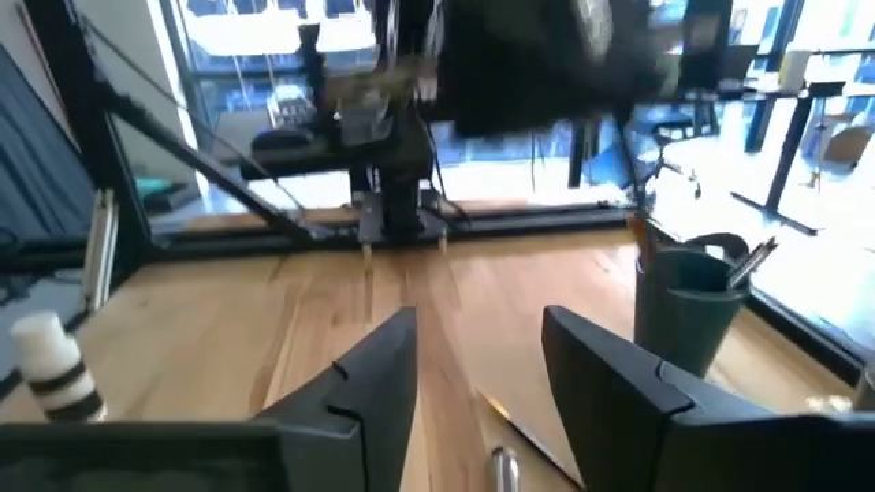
In the camera frame (x right, y down, z forward), what are the coordinates of the teal cup if the origin is placed at the point where the gripper's fingertips meet? Use cm. (16.4, 2.6, 20.8)
